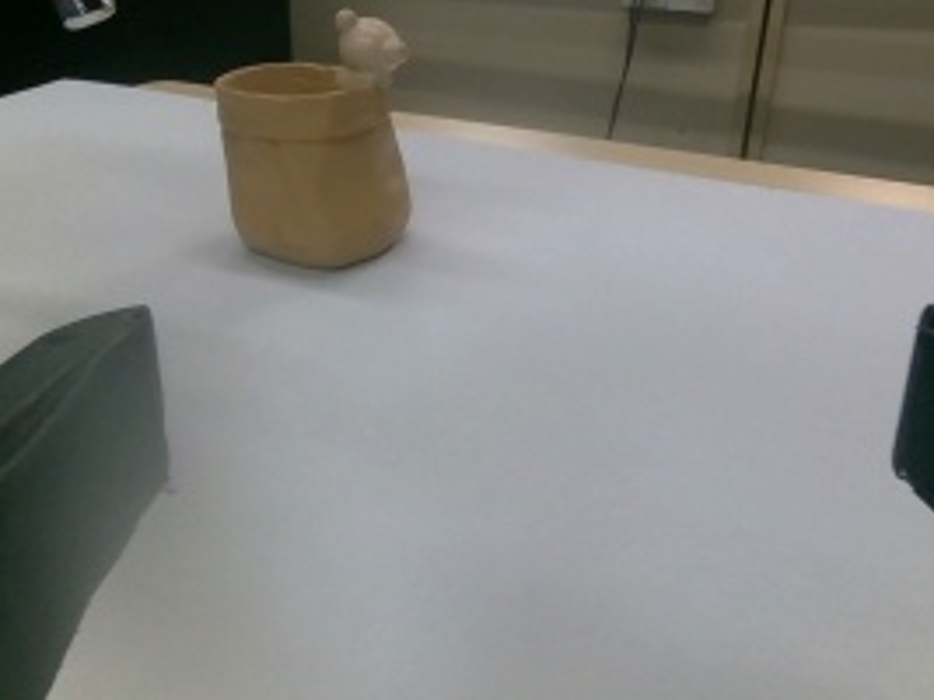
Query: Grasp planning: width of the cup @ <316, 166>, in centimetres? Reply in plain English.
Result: For the cup @ <316, 166>, the width is 7.4 cm.
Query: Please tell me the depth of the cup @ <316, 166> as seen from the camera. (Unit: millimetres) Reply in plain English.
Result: Relative to the camera, the cup @ <316, 166> sits at a depth of 319 mm.
